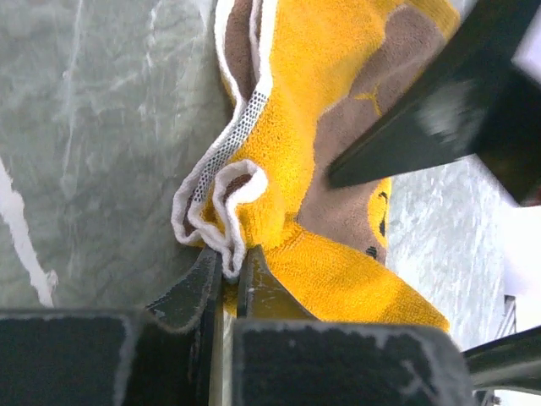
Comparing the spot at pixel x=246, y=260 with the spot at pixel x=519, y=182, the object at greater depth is the spot at pixel x=519, y=182.
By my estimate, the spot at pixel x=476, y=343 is 0.482 metres from the camera.
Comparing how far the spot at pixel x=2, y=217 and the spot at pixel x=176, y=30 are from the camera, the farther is the spot at pixel x=176, y=30.
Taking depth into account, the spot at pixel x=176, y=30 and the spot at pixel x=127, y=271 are 0.091 metres apart.
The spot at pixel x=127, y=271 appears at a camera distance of 0.126 metres.
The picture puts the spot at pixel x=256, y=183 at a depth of 0.121 metres.
